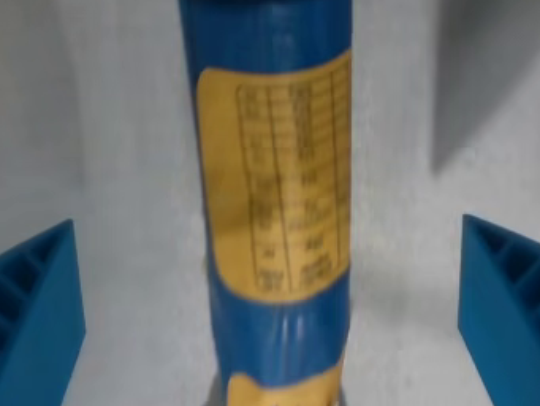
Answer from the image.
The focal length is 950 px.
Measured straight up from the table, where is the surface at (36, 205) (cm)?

0.0

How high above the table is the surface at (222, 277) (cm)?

2.7

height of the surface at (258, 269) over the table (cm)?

3.5

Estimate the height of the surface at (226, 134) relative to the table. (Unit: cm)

3.1

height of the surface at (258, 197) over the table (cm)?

3.5

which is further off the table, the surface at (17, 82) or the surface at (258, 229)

surface at (258, 229)

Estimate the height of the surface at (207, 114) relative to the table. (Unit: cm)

2.8

